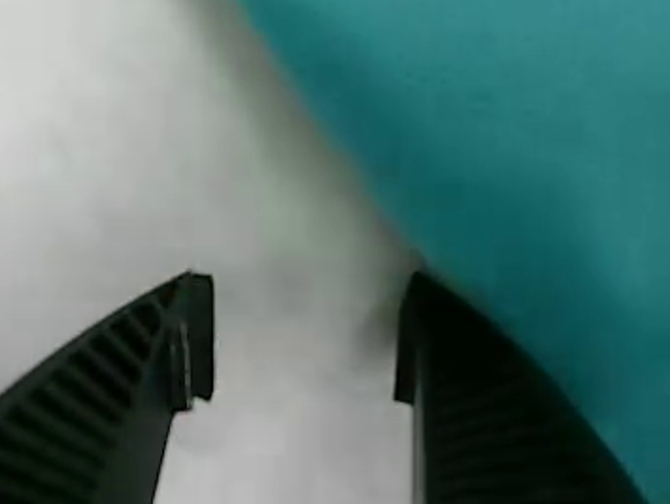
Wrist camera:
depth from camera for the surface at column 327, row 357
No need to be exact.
0.13 m

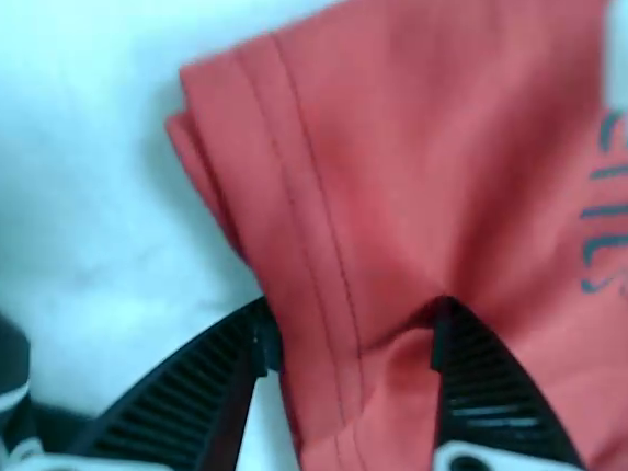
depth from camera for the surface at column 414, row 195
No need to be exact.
0.12 m

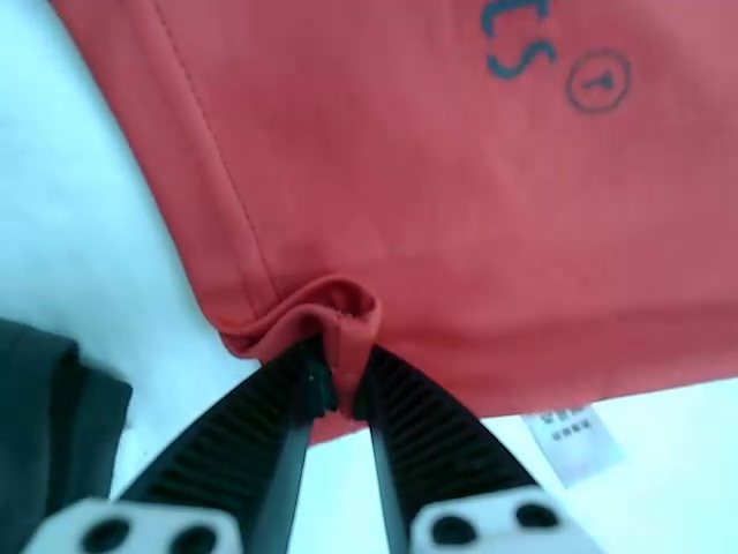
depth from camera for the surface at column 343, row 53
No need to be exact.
0.12 m

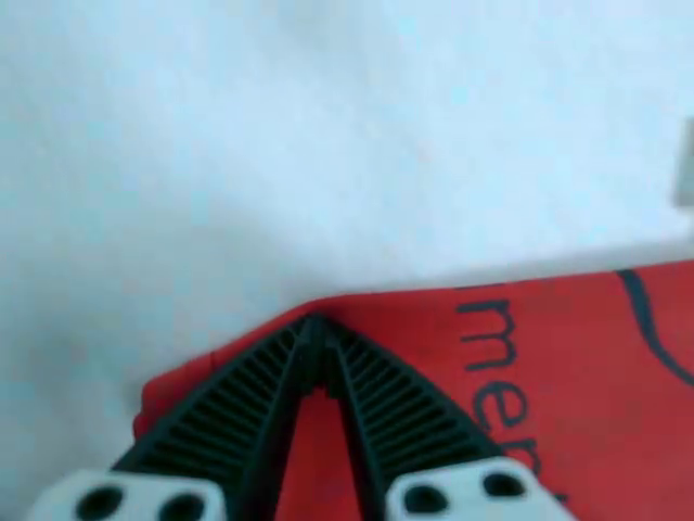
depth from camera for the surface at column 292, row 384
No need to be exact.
0.11 m

